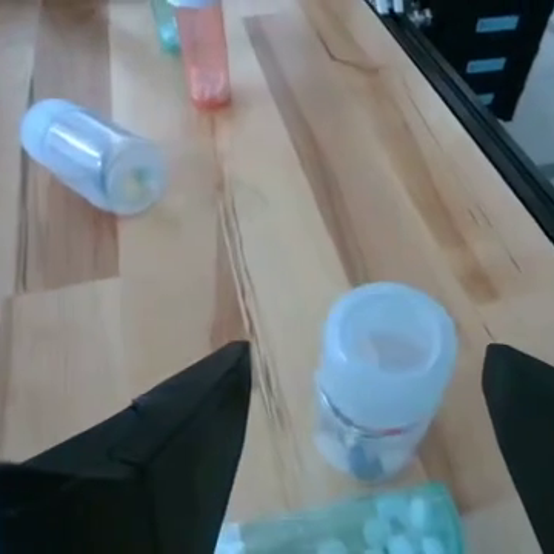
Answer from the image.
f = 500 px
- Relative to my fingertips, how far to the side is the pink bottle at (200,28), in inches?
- It's 2.9 inches to the left.
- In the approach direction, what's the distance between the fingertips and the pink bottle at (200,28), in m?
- 0.166 meters along the approach axis.
